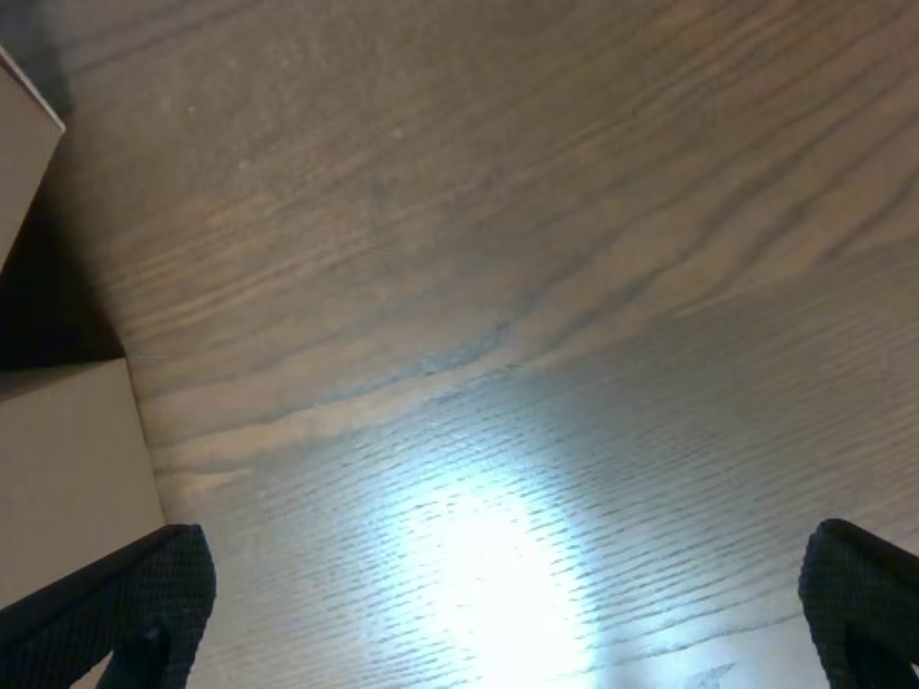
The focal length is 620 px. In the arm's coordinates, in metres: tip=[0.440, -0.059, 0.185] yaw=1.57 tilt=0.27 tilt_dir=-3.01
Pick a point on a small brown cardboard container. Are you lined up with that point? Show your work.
Small brown cardboard container: at (35, 450)
Spot straight below the gripper: (522, 349)
Offset right in the image ≈ -0.184 m
Offset up in the image ≈ -0.028 m
Image right, in the arm's axes = (cos(yaw), sin(yaw)) = (cos(1.57), sin(1.57)) = (0.001, 1.000)
Image up, in the arm's axes = (-sin(yaw), cos(yaw)) = (-1.000, 0.001)
Move = offset right * image right + offset up * image up = -0.184 * (0.001, 1.000) + (-0.028) * (-1.000, 0.001) = (0.028, -0.184) m
New position = tip + move = (0.440, -0.059) + (0.028, -0.184) = (0.468, -0.243) m
Length of the move = sqrt(0.028^2 + (-0.184)^2) = 0.186 m
Lined up (within 0.02 m)? 0.186 >= 0.02, so no
